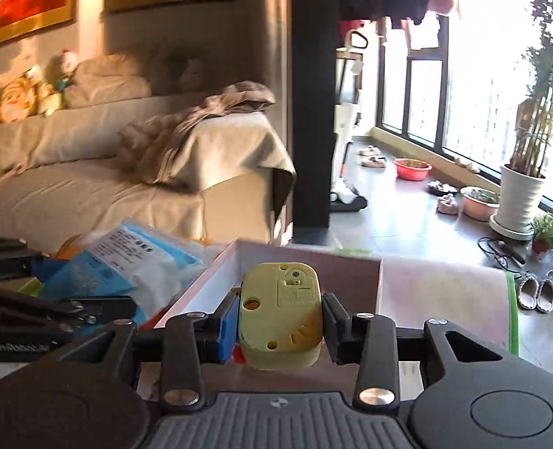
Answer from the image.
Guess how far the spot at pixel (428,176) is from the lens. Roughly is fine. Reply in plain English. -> I'd estimate 263 cm.
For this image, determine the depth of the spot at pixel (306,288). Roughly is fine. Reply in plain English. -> It's 13 cm away.
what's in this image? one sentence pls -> A robot gripper holds a yellowish-green rounded object over an open bin on a table, with a couch and a bright balcony behind.
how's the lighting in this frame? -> bright by the windows, dimmer on the left
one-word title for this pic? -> Grasp
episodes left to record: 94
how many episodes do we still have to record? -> 94 episodes
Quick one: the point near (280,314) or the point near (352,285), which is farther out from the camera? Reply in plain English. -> The point near (352,285), by depth.
